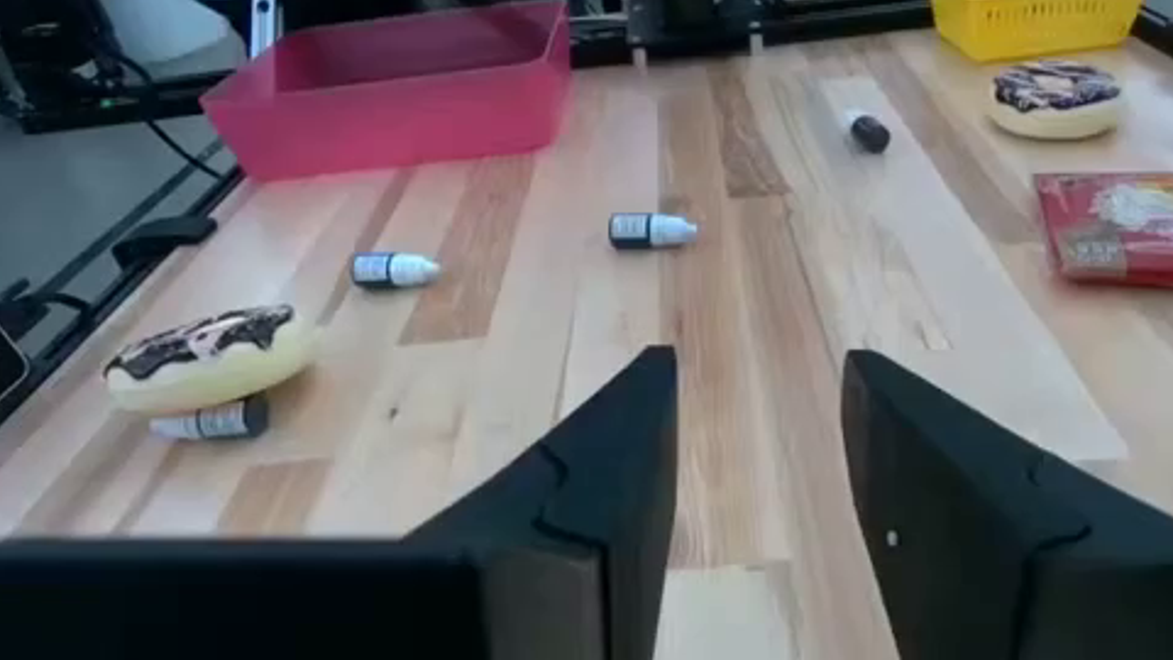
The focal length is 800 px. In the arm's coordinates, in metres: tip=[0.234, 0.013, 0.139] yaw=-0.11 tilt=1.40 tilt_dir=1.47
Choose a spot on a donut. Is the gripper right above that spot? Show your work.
Donut: pixel (216, 360)
Going straight down, the gripper lands: below the picture
Error right in the picture ≈ -0.219 m
Error up in the picture ≈ 0.175 m
Picture right, in the arm's axes = (cos(yaw), sin(yaw)) = (cos(-0.11), sin(-0.11)) = (0.994, -0.110)
Picture up, in the arm's axes = (-sin(yaw), cos(yaw)) = (0.110, 0.994)
Move = error right * picture right + error up * picture up = -0.219 * (0.994, -0.110) + 0.175 * (0.110, 0.994) = (-0.198, 0.198) m
Target = tip + move = (0.234, 0.013) + (-0.198, 0.198) = (0.036, 0.211) m
Distance to move = sqrt((-0.198)^2 + 0.198^2) = 0.280 m
Lined up (within 0.02 m)? 0.280 >= 0.02, so no
